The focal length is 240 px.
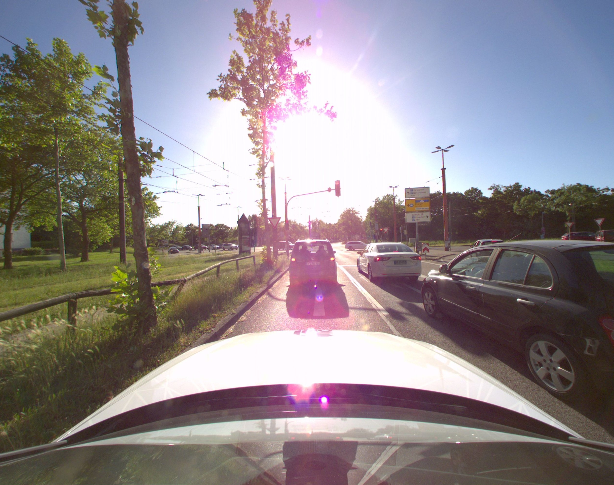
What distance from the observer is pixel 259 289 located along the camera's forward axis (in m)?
7.07

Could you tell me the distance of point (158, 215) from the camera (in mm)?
31421

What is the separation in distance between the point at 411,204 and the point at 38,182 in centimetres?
3591

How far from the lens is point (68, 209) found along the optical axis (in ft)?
89.1

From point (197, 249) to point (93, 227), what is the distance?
21.2 m

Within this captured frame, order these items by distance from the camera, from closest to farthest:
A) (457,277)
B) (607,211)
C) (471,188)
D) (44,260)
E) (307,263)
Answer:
(457,277) → (307,263) → (44,260) → (607,211) → (471,188)

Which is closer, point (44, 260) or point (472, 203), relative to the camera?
point (44, 260)

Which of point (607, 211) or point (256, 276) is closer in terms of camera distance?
point (256, 276)

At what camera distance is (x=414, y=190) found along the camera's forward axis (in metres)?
21.9

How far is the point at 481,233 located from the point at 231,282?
233ft

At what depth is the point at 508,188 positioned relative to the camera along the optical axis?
6058 centimetres

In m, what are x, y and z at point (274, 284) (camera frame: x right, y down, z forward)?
(-1.18, 1.48, 8.48)

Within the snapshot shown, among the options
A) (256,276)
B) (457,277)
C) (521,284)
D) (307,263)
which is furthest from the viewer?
(256,276)

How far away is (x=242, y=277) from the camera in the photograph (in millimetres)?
7843

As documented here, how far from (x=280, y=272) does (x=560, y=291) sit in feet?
30.7

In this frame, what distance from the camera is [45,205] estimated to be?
24507mm

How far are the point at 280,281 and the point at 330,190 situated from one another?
9723mm

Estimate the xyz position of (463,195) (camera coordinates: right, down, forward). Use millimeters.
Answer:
(44217, -13082, 66055)

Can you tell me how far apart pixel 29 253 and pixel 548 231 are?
99.6 m

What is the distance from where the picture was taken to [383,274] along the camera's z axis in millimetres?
8153

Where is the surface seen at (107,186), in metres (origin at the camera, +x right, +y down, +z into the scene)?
(-20.41, -5.65, 24.28)

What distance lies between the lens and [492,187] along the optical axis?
62.6 meters

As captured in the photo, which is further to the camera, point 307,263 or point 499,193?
point 499,193
